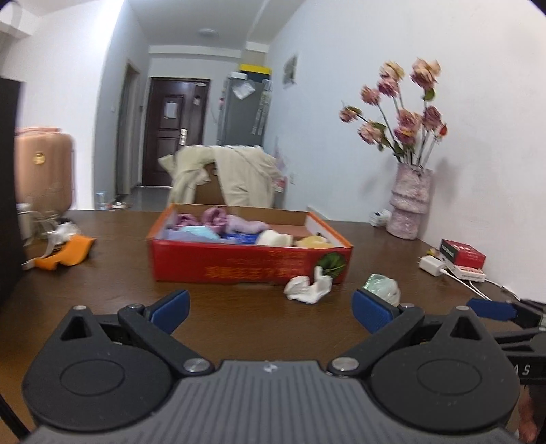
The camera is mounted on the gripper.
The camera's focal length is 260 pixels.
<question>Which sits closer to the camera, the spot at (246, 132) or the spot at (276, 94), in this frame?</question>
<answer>The spot at (276, 94).</answer>
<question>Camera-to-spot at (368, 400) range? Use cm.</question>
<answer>Approximately 4.4 centimetres.</answer>
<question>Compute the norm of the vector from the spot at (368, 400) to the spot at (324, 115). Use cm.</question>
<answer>Approximately 165.2 centimetres.</answer>
